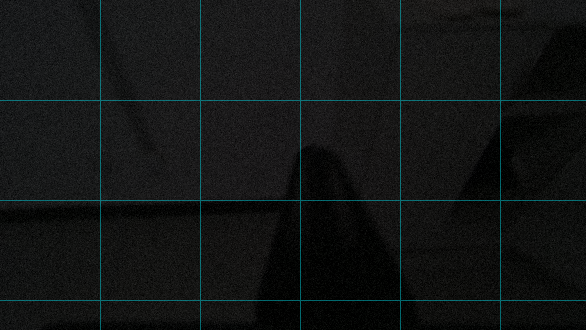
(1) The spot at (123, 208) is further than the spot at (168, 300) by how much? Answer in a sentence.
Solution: The spot at (123, 208) is farther from the camera than the spot at (168, 300) by 118 millimeters.
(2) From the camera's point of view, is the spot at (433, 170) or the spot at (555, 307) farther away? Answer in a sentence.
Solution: Given the spot at (555, 307) and the spot at (433, 170), the farther one from the lens is the spot at (555, 307).
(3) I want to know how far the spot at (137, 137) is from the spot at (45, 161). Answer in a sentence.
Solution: The real-world distance between the spot at (137, 137) and the spot at (45, 161) is approximately 258 millimeters.
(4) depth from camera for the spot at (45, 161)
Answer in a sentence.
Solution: Seen from the camera, the spot at (45, 161) lies at a depth of 715 millimeters.
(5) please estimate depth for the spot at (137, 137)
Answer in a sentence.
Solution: The z-distance from the camera to the spot at (137, 137) is 668 millimeters.
